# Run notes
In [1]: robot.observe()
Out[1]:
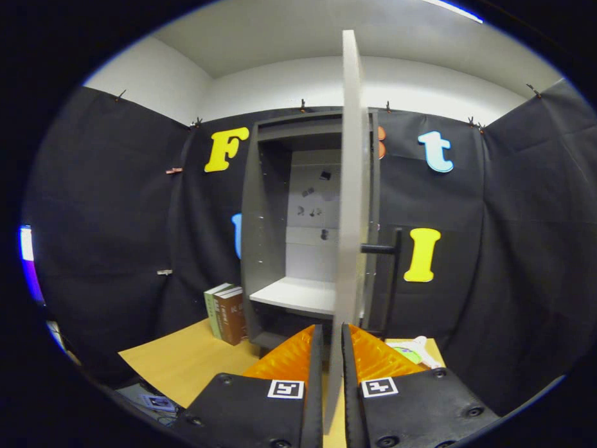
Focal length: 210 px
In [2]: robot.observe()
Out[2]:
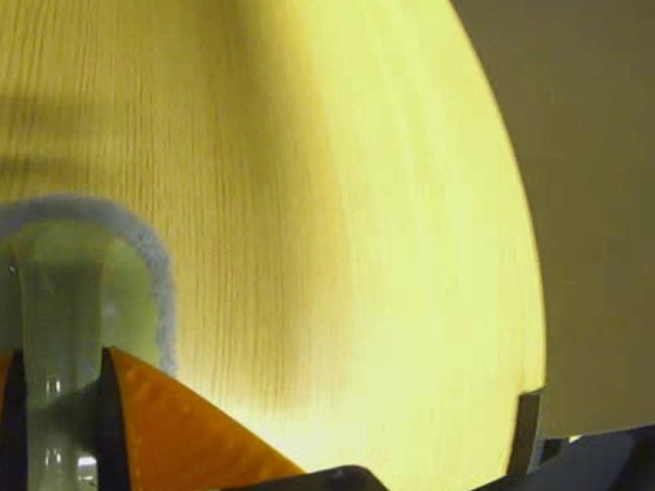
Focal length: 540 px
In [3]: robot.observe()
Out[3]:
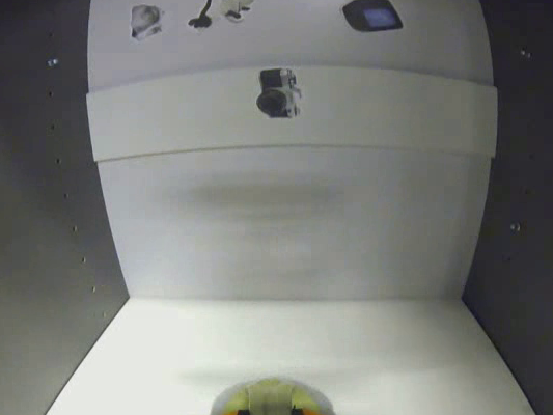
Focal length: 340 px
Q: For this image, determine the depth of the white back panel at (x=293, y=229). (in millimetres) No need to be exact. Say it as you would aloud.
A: Two hundred eighty millimetres
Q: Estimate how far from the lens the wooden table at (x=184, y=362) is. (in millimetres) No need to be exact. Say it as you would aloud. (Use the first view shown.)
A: Two hundred eighty-three millimetres
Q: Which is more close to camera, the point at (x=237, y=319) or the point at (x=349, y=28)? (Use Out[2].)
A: The point at (x=237, y=319)
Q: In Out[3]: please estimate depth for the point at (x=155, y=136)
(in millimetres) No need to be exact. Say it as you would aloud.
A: Two hundred fifty-eight millimetres
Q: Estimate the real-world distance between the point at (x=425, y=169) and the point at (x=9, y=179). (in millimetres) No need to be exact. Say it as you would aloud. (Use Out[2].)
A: One hundred seventy-nine millimetres
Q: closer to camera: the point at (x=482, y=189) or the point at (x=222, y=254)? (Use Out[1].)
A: The point at (x=482, y=189)
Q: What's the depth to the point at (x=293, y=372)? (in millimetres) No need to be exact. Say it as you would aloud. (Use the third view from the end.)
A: Seventy-four millimetres
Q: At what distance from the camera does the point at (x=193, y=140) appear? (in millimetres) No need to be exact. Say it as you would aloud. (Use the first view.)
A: Eight hundred forty-one millimetres
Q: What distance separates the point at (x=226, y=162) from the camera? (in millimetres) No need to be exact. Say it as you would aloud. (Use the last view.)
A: Two hundred sixty-three millimetres
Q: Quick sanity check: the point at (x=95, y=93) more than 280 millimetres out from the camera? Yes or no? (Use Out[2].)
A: No
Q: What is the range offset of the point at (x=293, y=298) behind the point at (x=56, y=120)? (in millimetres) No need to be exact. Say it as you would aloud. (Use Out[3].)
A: Eighty-six millimetres
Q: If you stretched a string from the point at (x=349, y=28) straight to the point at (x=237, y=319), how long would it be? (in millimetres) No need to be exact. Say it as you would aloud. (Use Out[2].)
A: One hundred sixty-one millimetres
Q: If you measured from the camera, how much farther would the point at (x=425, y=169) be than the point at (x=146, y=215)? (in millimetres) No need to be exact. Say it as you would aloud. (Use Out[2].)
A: Sixty-nine millimetres
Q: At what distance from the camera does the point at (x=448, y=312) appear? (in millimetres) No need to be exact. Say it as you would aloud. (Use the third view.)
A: Two hundred seventy-one millimetres
